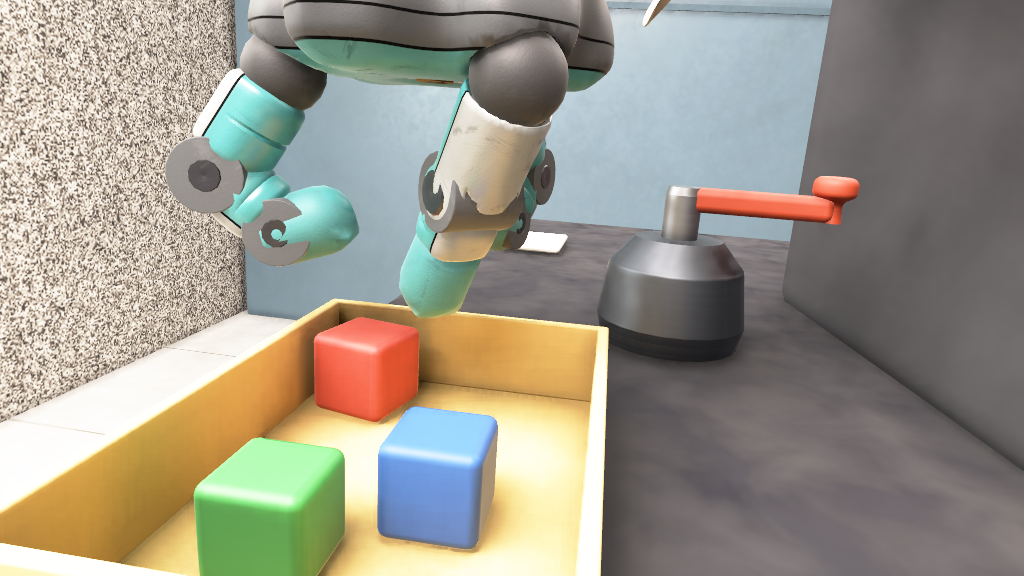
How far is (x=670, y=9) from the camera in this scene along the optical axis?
84.13 inches

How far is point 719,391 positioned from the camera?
0.279m

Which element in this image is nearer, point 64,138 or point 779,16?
point 64,138

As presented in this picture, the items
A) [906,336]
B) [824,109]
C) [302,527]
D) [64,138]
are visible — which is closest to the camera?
[302,527]

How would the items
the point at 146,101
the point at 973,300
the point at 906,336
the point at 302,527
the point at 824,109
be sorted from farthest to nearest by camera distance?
1. the point at 146,101
2. the point at 824,109
3. the point at 906,336
4. the point at 973,300
5. the point at 302,527

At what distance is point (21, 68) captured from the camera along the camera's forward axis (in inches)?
64.85

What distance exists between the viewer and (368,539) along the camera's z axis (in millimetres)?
159

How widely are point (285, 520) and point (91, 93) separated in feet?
7.175

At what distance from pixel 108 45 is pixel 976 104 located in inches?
88.49

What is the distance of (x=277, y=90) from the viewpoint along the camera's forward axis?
186mm

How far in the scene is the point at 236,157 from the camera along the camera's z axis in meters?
0.189

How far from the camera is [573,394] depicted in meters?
0.247

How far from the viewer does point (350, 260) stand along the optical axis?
2569 millimetres

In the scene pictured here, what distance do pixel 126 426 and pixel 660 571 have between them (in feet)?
0.434

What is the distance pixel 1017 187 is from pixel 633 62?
6.913ft

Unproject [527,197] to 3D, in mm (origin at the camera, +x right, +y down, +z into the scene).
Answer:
(6, -35, 250)

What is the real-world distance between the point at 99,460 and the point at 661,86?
2.278m

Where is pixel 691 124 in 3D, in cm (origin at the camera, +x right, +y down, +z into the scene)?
(62.2, -56.7, 221.8)

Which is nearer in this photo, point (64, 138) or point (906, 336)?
point (906, 336)

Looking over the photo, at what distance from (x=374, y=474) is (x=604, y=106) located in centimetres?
221.3

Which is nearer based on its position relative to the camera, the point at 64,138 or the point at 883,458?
the point at 883,458

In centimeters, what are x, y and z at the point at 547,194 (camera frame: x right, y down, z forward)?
(1.5, -3.9, 26.6)

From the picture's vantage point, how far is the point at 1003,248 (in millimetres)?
246
